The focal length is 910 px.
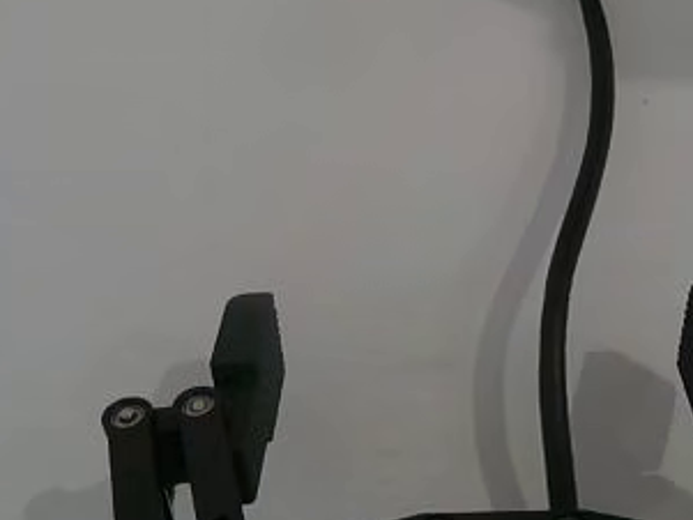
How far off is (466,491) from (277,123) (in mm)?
102

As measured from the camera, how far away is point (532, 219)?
0.696 ft

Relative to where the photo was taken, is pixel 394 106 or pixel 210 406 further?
pixel 394 106

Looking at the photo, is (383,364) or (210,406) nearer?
(210,406)

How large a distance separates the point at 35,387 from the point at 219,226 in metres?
0.056

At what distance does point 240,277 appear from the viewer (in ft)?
0.718

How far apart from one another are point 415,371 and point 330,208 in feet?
0.149

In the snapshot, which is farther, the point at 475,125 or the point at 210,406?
the point at 475,125

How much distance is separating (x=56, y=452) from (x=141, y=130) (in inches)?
3.19

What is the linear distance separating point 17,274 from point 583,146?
143 millimetres

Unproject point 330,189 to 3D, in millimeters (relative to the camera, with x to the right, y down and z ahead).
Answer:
(-3, -17, 222)

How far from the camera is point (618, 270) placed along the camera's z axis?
20.0 cm

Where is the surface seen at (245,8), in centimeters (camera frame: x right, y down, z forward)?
(-2.6, -6.7, 24.7)

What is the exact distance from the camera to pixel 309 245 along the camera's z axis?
218 millimetres

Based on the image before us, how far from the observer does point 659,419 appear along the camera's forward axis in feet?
0.615

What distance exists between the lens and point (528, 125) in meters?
0.222

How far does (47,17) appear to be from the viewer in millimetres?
254

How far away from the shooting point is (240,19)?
24.5 centimetres

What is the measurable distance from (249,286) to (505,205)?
0.063m

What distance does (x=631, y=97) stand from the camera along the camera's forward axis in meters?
0.217

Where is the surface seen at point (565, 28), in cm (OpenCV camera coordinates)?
(5.7, -6.0, 23.0)
